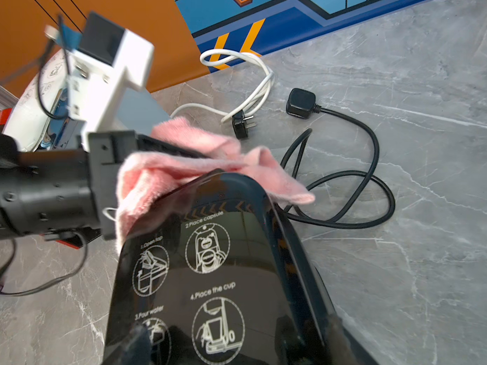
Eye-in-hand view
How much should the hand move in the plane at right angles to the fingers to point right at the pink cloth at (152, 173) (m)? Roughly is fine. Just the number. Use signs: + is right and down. [-0.05, -0.04]
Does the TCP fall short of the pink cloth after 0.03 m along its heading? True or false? true
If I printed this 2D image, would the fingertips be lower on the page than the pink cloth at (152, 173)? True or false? true
